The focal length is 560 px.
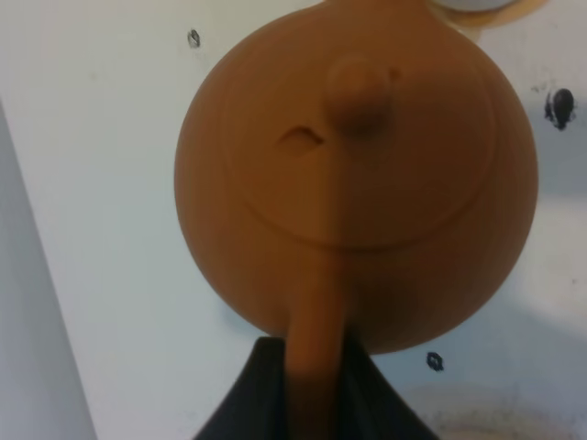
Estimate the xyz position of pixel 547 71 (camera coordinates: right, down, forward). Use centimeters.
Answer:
(8.1, -4.7, 18.0)

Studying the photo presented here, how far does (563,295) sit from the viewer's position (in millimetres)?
190

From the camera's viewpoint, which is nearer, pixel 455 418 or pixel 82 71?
pixel 455 418

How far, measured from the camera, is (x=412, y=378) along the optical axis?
0.231 meters

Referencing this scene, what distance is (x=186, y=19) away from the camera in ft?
0.884

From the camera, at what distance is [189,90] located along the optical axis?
0.910 ft

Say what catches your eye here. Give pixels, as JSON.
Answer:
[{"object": "teapot", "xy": [368, 174]}]

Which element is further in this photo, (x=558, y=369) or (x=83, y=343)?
(x=83, y=343)

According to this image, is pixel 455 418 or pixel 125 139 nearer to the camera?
pixel 455 418

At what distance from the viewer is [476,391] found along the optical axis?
0.215 metres

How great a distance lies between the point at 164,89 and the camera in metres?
0.288

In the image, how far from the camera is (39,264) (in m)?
0.396

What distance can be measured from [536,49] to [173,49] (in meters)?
0.171

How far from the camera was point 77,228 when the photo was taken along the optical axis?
14.14 inches

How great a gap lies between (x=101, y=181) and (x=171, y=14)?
113mm

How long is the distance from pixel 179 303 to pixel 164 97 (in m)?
0.113

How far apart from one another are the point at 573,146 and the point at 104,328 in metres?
0.294

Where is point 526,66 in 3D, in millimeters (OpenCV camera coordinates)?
(76, -49, 184)
